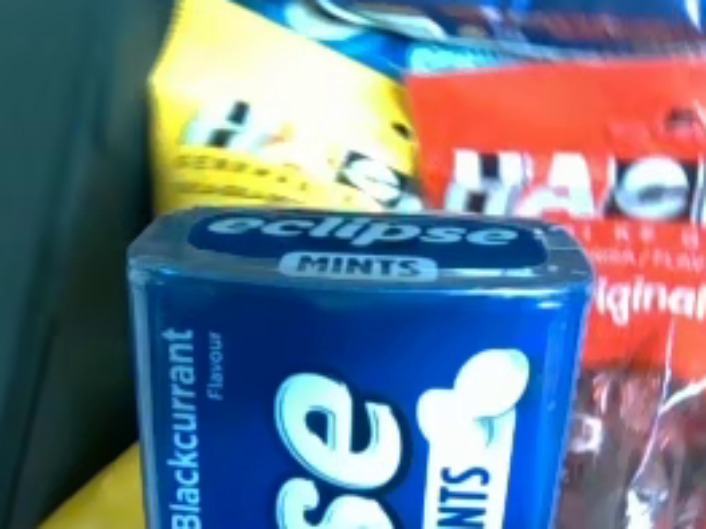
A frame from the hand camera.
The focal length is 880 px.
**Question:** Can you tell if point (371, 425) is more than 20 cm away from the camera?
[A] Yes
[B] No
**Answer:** B

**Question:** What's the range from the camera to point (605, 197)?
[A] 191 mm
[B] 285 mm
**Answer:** A

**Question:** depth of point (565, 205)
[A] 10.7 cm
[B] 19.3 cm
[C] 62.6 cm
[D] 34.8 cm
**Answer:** B

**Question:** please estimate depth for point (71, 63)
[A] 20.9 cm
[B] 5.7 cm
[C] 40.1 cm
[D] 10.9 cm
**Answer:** A

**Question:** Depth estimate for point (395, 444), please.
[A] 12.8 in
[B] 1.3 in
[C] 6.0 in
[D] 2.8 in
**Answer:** D

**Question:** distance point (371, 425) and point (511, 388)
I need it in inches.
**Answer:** 0.5 in.

